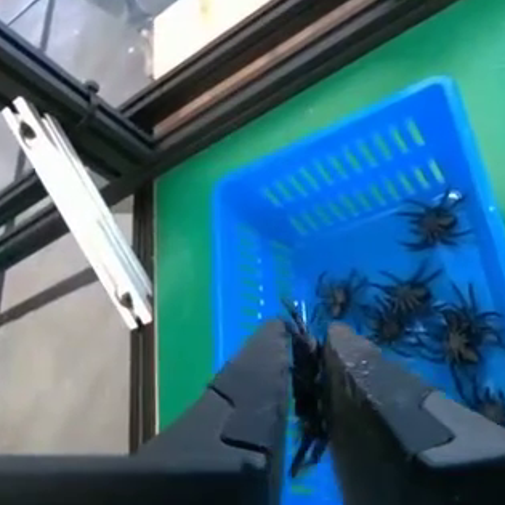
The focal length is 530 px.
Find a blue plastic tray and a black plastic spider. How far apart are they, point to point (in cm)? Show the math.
Blue plastic tray: at (307, 206), depth ≈ 24.4 cm
Black plastic spider: at (435, 223), depth ≈ 22.9 cm
Offset in the image plane ≈ 5.6 cm
Depth offset = 24.4 − 22.9 = 1.5 cm
Total distance = √(offset in the image plane² + depth offset²) = √(5.6² + 1.5²) = 5.8 cm
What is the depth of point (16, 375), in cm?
178.3
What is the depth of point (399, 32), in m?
0.293
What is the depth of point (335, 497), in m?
0.205
